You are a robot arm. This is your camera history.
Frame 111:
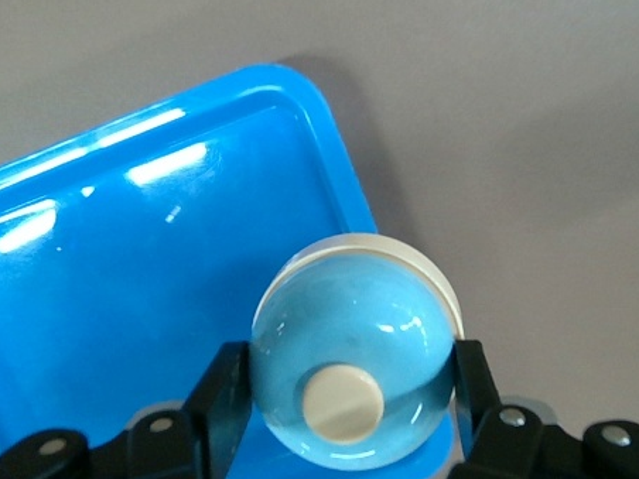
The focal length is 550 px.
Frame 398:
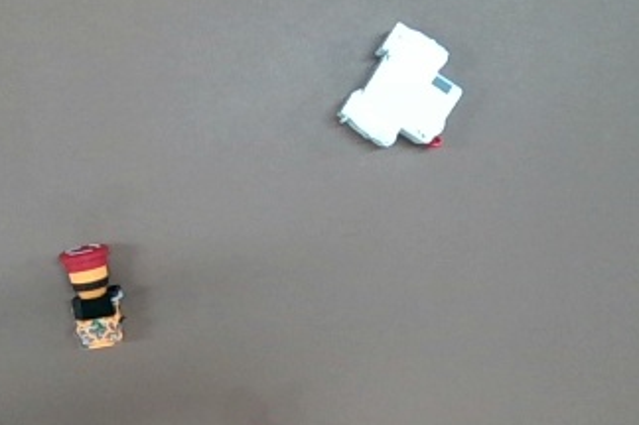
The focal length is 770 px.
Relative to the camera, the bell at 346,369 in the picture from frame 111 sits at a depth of 0.13 m.
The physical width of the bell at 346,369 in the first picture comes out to 0.05 m.
